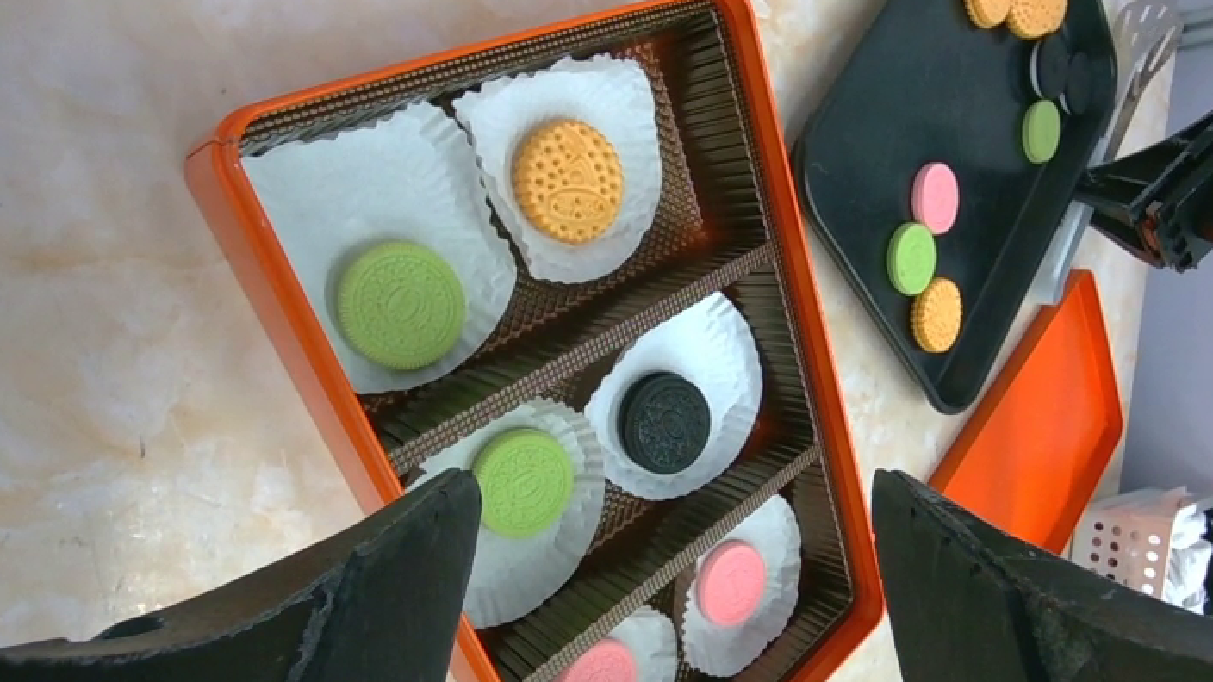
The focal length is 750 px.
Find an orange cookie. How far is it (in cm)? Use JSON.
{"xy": [566, 166], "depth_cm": 29.3}
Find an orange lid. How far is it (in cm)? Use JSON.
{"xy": [1027, 458], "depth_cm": 62.3}
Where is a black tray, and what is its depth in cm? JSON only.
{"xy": [926, 102], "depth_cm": 46.6}
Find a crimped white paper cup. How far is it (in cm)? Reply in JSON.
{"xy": [362, 188], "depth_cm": 25.3}
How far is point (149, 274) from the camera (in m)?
0.222
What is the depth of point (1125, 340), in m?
0.737
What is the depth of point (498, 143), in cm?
28.4
